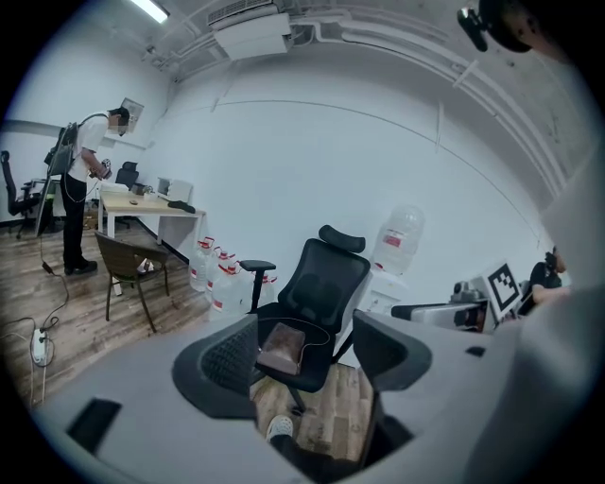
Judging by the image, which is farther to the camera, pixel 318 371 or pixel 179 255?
pixel 179 255

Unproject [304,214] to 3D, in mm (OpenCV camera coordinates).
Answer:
(4, -237, 1200)

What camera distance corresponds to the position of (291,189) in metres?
1.204

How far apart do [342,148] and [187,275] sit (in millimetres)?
2112

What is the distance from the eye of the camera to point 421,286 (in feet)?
3.422

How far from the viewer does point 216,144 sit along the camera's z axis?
1.335 metres

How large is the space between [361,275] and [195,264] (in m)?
1.498

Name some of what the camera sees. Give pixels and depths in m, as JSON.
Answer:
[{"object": "brown bag", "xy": [282, 348], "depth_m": 0.502}, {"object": "black office chair", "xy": [320, 283], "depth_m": 0.987}]

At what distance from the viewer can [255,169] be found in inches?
49.54

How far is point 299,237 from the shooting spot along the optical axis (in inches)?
48.35

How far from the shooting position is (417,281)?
1.048 metres

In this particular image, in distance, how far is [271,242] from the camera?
128.5 cm

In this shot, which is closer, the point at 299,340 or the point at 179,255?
the point at 299,340

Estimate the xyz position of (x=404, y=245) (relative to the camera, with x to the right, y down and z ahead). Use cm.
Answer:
(66.8, 2.3, 84.4)

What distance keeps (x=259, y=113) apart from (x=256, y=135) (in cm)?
29.6

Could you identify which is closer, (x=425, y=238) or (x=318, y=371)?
(x=318, y=371)

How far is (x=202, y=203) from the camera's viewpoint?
56.36 inches

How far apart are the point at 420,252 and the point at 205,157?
2.485 m
